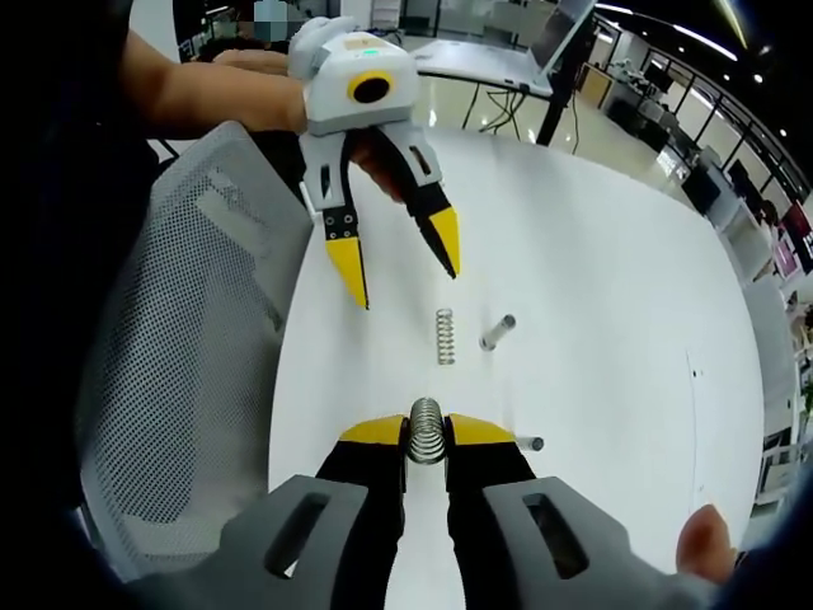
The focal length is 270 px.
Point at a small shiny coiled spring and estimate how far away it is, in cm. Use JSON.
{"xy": [445, 318], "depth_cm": 26.4}
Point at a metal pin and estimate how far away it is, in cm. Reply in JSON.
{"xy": [489, 339], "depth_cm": 23.7}
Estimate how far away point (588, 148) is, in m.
2.151
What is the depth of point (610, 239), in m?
0.347
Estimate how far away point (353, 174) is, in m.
0.363
